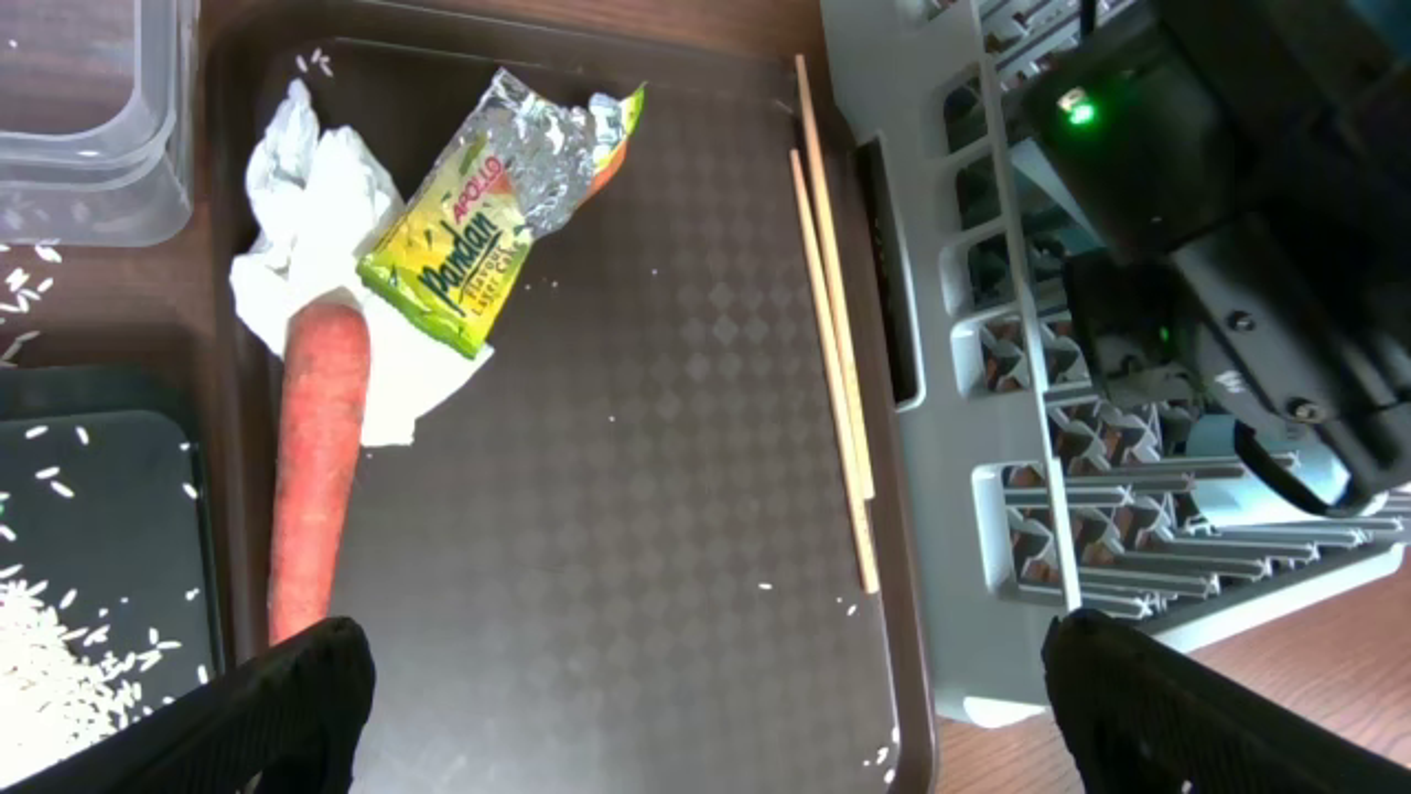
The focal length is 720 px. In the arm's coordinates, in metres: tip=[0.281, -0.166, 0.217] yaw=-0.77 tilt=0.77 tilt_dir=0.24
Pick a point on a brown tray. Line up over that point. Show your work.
Brown tray: at (614, 486)
Going straight down, the gripper lands at: (455, 563)
Offset right in the picture ≈ 0.066 m
Offset up in the picture ≈ 0.034 m
Picture right, in the arm's axes = (cos(yaw), sin(yaw)) = (cos(-0.77), sin(-0.77)) = (0.718, -0.696)
Picture up, in the arm's axes = (-sin(yaw), cos(yaw)) = (0.696, 0.718)
Move = offset right × picture right + offset up × picture up = 0.066 × (0.718, -0.696) + 0.034 × (0.696, 0.718) = (0.071, -0.022) m
Target = tip + move = (0.281, -0.166) + (0.071, -0.022) = (0.352, -0.188) m
Length of the move = √(0.071² + (-0.022)²) = 0.074 m
Lined up before moving (within 0.02 m)? 0.074 ≥ 0.02, so no
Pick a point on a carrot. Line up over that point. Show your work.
Carrot: at (331, 349)
Going straight down, the gripper lands at: (455, 563)
Offset right in the picture ≈ -0.050 m
Offset up in the picture ≈ 0.076 m
Picture right, in the arm's axes = (cos(yaw), sin(yaw)) = (cos(-0.77), sin(-0.77)) = (0.718, -0.696)
Picture up, in the arm's axes = (-sin(yaw), cos(yaw)) = (0.696, 0.718)
Move = offset right × picture right + offset up × picture up = -0.050 × (0.718, -0.696) + 0.076 × (0.696, 0.718) = (0.017, 0.089) m
Target = tip + move = (0.281, -0.166) + (0.017, 0.089) = (0.298, -0.077) m
Length of the move = √(0.017² + 0.089²) = 0.091 m
Lined up before moving (within 0.02 m)? 0.091 ≥ 0.02, so no
